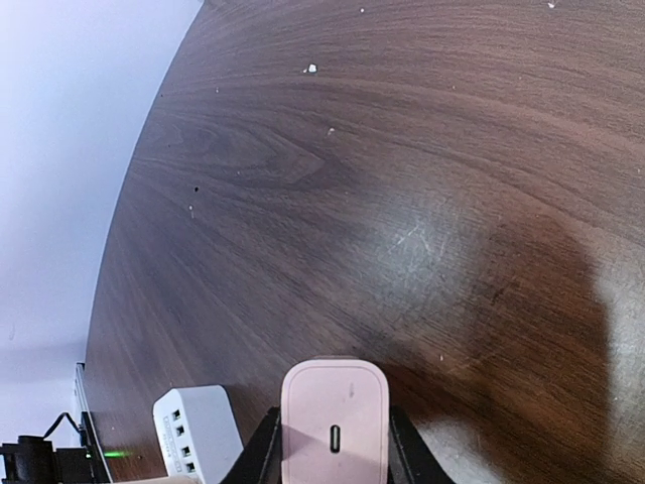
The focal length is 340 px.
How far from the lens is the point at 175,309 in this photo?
0.24 meters

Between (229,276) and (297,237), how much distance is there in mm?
60

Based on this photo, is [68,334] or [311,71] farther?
[68,334]

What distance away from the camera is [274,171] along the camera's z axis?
19.2 centimetres

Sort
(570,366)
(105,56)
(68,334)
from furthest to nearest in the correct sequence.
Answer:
(68,334), (105,56), (570,366)

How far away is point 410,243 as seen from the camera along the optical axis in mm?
127

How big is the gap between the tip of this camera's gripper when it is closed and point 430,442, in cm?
4.1

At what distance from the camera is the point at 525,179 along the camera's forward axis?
0.10 m

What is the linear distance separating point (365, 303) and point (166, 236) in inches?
8.49

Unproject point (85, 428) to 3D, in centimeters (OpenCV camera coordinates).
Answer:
(-40.0, 31.0, 40.6)

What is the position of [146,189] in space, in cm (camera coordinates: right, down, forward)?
(-20.7, -5.8, 35.1)

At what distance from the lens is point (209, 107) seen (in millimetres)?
281

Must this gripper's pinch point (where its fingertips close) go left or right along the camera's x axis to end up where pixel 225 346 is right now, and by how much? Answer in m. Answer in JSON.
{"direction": "left", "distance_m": 0.062}

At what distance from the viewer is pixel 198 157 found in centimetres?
26.9

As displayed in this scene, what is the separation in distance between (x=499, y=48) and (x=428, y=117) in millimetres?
44

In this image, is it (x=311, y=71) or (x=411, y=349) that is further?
(x=311, y=71)

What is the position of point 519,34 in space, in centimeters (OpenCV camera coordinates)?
(8.0, -8.5, 10.9)

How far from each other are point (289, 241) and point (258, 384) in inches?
3.04

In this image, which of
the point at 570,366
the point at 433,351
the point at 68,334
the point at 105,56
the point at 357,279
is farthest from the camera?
the point at 68,334

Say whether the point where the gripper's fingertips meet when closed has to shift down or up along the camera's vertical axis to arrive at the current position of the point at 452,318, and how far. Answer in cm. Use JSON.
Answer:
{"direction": "up", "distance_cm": 2.8}

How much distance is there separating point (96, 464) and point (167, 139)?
47.5 centimetres

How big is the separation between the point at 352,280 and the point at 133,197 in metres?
0.36

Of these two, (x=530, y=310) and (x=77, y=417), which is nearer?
(x=530, y=310)

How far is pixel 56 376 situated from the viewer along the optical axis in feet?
1.58

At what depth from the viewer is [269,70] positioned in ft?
0.74

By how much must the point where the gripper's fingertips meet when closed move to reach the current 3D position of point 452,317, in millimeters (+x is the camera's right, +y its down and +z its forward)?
(41, -28, 18)

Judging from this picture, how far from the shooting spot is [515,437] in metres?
0.09
